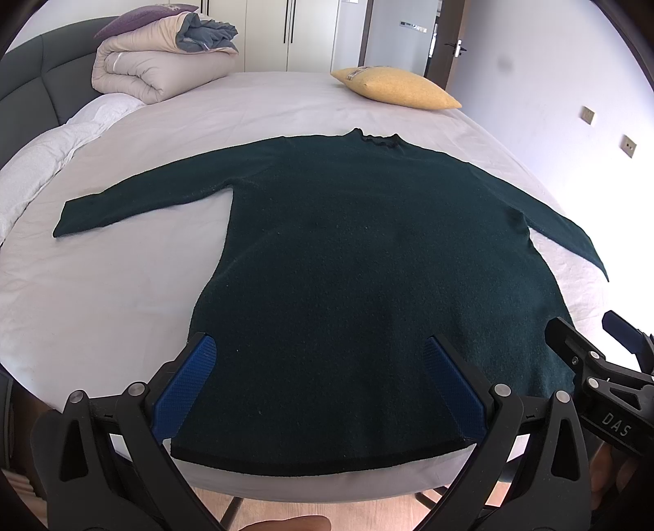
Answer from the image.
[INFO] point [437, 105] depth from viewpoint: 81 cm
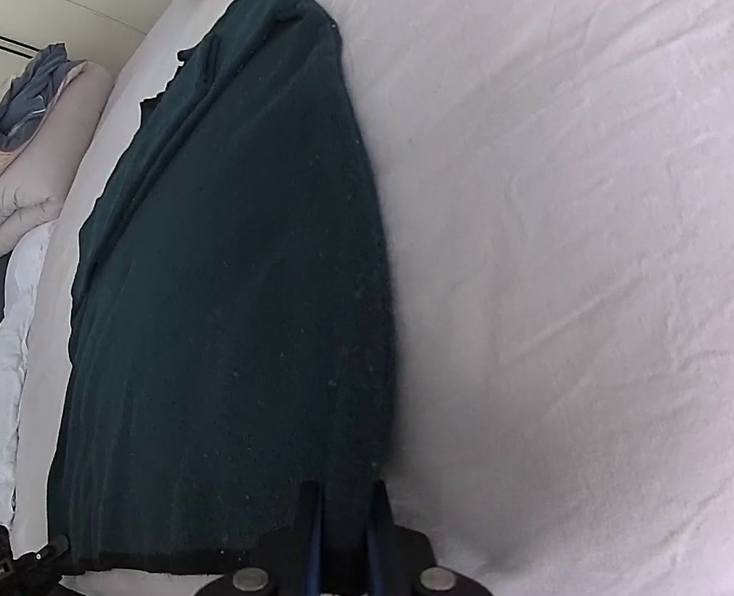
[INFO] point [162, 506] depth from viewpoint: 20 cm
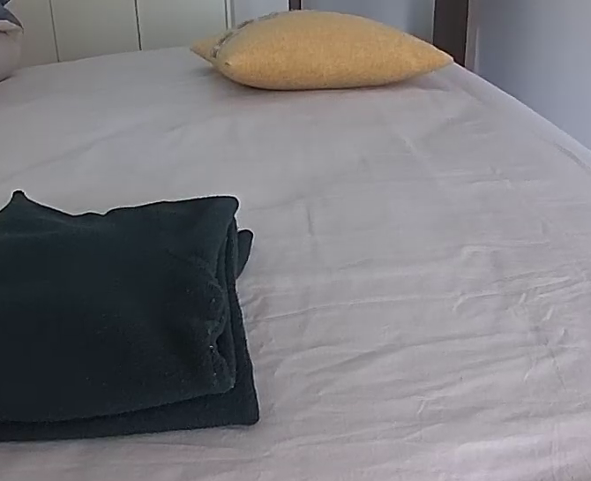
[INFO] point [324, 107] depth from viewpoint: 93 cm
